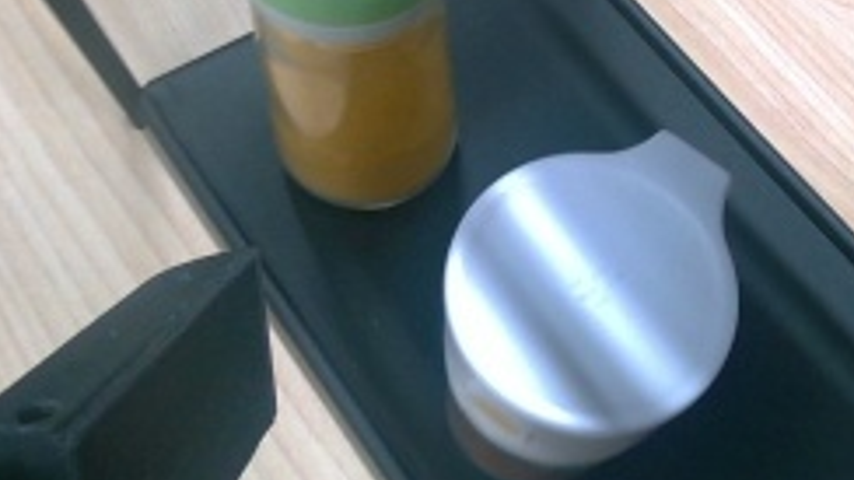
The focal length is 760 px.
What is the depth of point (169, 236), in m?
0.360
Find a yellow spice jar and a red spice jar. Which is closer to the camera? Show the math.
Yellow spice jar: at (344, 19), depth ≈ 25.9 cm
Red spice jar: at (589, 310), depth ≈ 19.9 cm
Compare the depths: 19.9 < 25.9
Closer: red spice jar
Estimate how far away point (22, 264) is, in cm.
34.8
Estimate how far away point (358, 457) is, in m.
0.325
